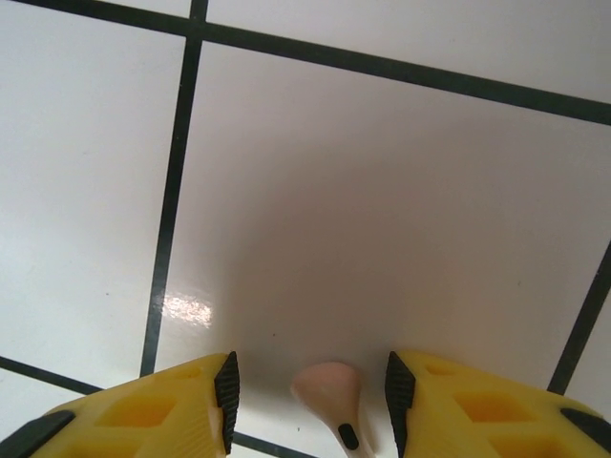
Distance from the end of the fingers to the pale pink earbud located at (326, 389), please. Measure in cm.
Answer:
0.5
